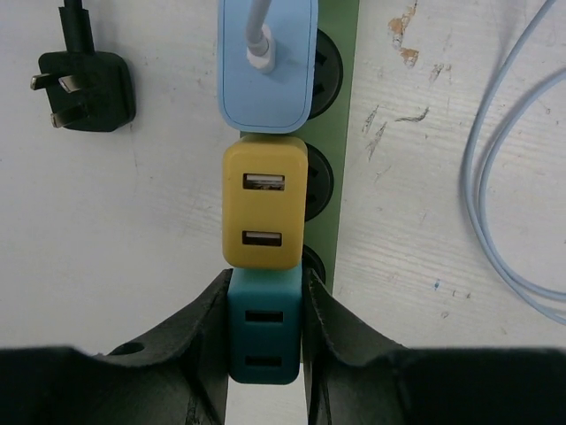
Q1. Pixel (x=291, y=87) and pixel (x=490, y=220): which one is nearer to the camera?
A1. Should be pixel (x=291, y=87).

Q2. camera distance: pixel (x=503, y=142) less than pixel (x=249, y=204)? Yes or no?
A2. No.

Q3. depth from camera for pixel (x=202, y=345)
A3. It's roughly 7.6 cm from the lens.

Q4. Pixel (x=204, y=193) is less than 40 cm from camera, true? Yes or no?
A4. Yes.

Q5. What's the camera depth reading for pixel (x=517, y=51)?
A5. Maybe 15.1 cm.

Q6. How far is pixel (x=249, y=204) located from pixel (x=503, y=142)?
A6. Roughly 13.3 cm.

